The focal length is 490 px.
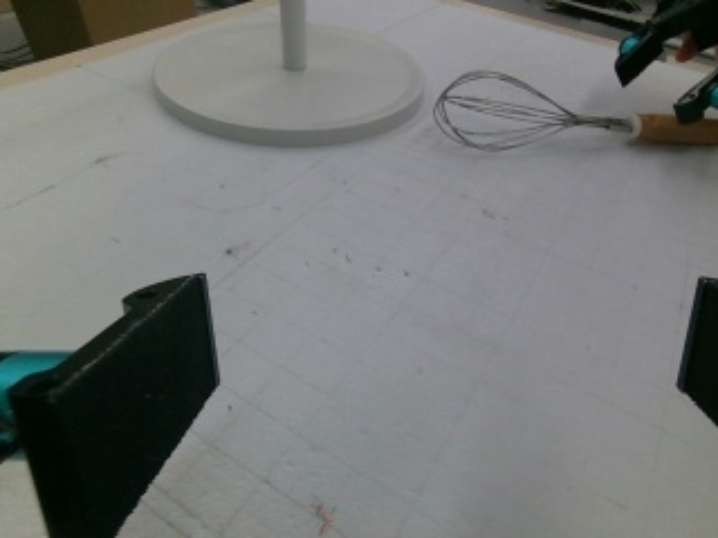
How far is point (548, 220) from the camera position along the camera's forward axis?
282 millimetres

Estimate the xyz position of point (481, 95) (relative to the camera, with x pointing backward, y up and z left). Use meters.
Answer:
(-0.405, 0.148, -0.104)

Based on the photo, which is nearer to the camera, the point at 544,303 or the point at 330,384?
the point at 330,384

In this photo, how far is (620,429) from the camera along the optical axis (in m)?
0.184

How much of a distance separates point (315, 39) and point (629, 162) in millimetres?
288

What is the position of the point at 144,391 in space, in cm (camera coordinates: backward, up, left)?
(-7.5, -1.8, 3.2)

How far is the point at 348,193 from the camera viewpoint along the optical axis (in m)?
0.291

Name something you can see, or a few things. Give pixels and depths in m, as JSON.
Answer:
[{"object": "whisk", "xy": [508, 110], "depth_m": 0.387}]

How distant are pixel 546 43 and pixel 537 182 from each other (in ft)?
0.954

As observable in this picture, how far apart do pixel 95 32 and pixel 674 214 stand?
174.3cm

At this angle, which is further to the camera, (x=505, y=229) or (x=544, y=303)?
(x=505, y=229)

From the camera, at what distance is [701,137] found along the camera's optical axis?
0.355 metres

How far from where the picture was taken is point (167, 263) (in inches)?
9.50

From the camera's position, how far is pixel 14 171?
29.0cm

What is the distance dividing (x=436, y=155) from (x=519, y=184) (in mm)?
59

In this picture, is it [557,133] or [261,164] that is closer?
[261,164]

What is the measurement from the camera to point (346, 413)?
18.6cm

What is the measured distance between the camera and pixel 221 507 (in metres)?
0.160
